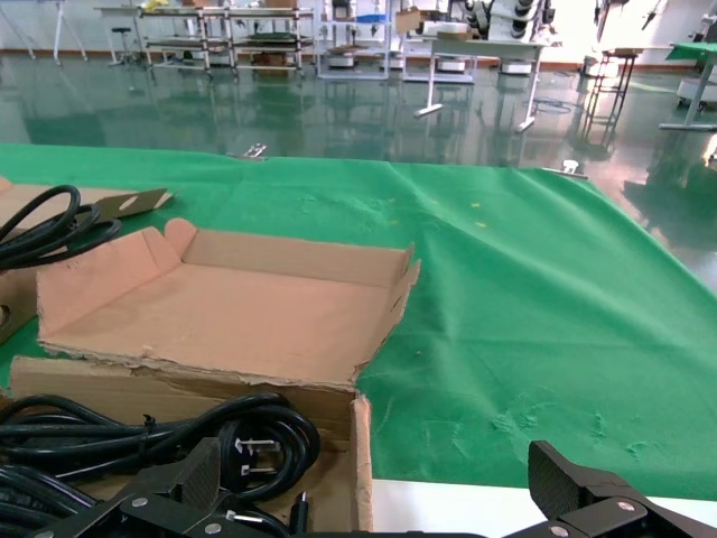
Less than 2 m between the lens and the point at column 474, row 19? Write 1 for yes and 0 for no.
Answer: 0
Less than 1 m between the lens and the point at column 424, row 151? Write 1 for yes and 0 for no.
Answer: 0
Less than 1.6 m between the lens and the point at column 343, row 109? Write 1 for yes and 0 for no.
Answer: 0
